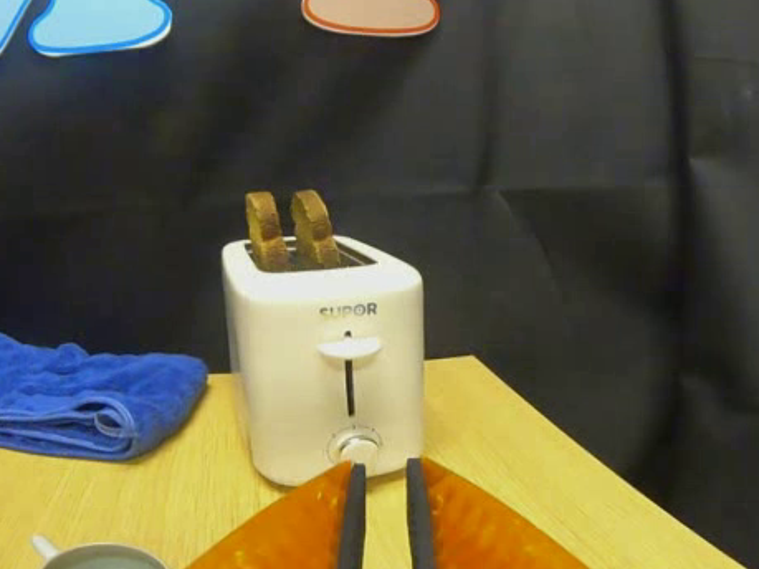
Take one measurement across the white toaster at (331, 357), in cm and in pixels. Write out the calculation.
Real size ≈ 12.3 cm
Edges: (232, 366), (422, 350)
Apparent size = √((422 − 232)² + (366 − 350)²) = 191 px
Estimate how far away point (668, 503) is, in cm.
46.0
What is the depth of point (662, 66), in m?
0.496
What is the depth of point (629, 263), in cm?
53.6
